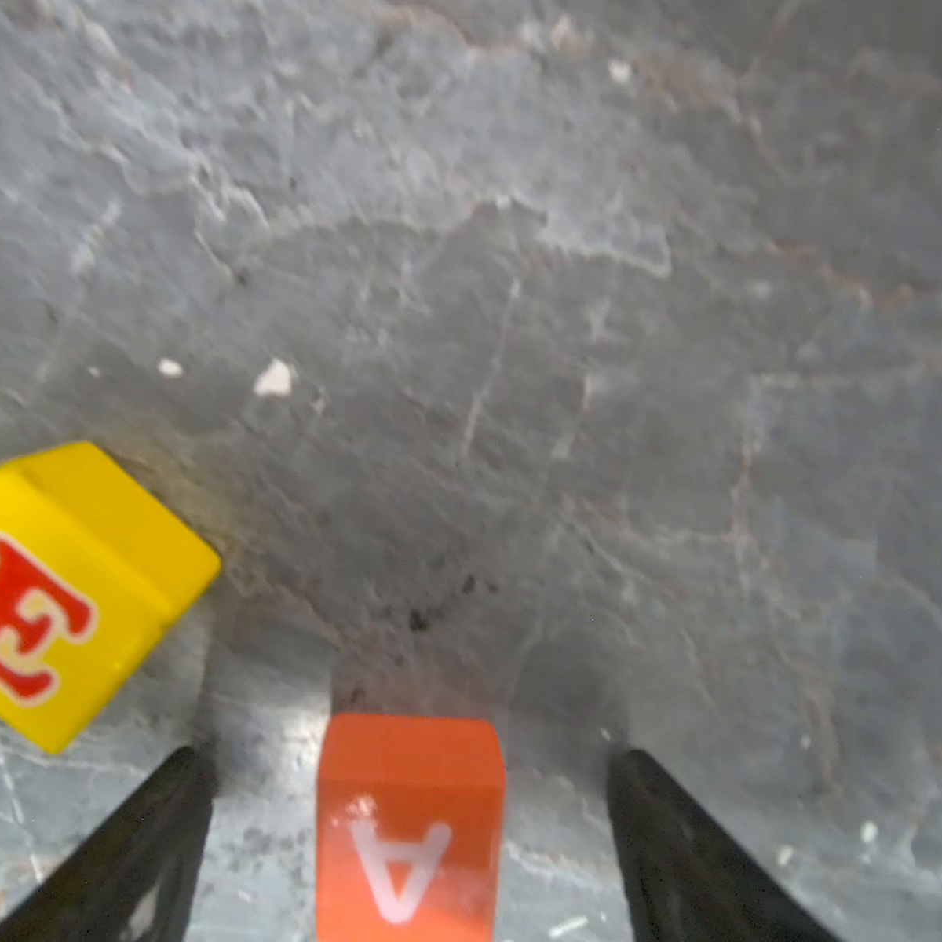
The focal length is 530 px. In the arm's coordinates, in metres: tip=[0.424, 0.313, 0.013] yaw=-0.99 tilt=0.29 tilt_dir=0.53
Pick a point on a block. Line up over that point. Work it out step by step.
Block: pixel (410, 841)
Spot straight below the gripper: (421, 771)
Offset right in the image ≈ -0.002 m
Offset up in the image ≈ 0.004 m
Image right, in the arm's axes = (cos(yaw), sin(yaw)) = (cos(-0.99), sin(-0.99)) = (0.549, -0.836)
Image up, in the arm's axes = (-sin(yaw), cos(yaw)) = (0.836, 0.549)
Move = offset right * image right + offset up * image up = -0.002 * (0.549, -0.836) + 0.004 * (0.836, 0.549) = (0.002, 0.004) m
New position = tip + move = (0.424, 0.313) + (0.002, 0.004) = (0.426, 0.317) m
Length of the move = sqrt(0.002^2 + 0.004^2) = 0.004 m
Already lined up (within 0.02 m)? 0.004 < 0.02, so yes
